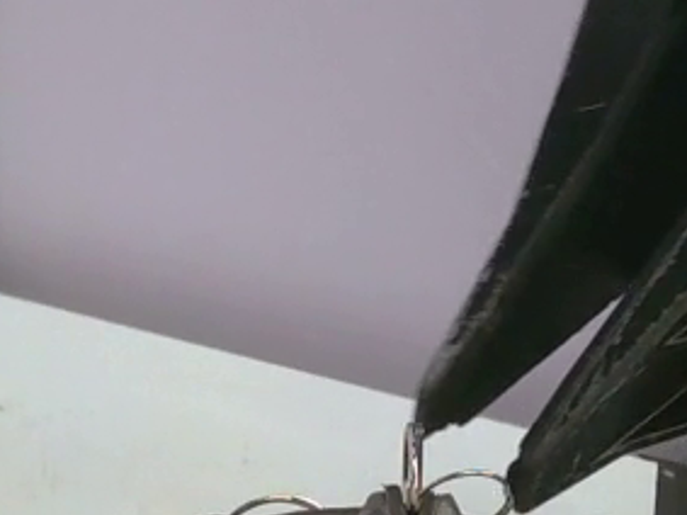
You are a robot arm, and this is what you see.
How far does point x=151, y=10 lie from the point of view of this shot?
around 0.837 m
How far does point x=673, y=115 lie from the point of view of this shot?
around 0.176 m
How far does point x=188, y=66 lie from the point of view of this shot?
around 0.840 m
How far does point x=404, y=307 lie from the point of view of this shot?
around 0.834 m
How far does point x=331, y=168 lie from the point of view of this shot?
around 0.822 m
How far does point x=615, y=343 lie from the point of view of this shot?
around 0.156 m
